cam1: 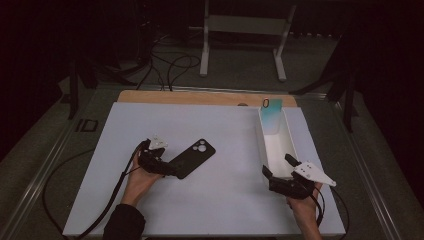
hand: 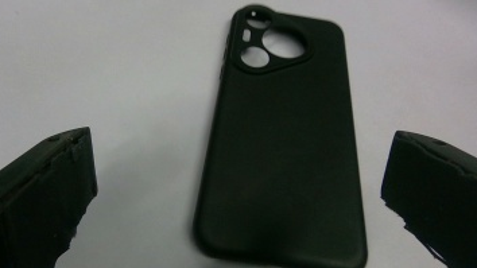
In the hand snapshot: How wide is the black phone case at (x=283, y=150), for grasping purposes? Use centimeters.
7.5 centimetres
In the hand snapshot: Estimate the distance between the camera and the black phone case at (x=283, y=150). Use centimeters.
14.9 centimetres
